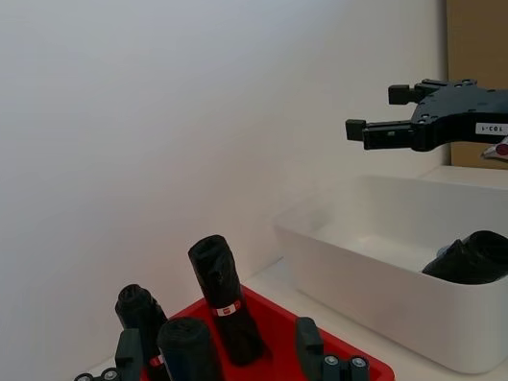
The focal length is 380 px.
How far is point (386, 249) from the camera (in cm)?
58.7
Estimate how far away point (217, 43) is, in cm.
54.0
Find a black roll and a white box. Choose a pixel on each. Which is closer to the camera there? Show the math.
Black roll: at (210, 255), depth ≈ 39.3 cm
White box: at (359, 241), depth ≈ 62.5 cm
Depths: 39.3 < 62.5
Answer: black roll
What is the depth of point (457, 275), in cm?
37.2
